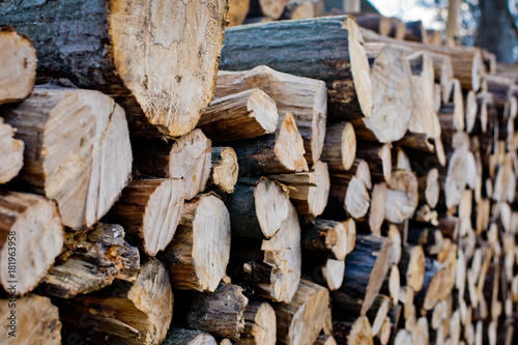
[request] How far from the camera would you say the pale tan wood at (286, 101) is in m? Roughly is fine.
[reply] About 1.3 m.
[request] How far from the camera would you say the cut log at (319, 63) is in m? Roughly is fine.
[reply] About 1.4 m.
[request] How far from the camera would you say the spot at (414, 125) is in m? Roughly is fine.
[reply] About 1.7 m.
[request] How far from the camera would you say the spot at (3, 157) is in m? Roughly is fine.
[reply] About 0.9 m.
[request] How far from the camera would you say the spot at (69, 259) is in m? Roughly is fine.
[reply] About 1.0 m.
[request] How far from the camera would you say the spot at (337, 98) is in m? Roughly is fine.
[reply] About 1.4 m.
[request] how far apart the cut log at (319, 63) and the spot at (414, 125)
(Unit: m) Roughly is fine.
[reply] About 0.4 m.
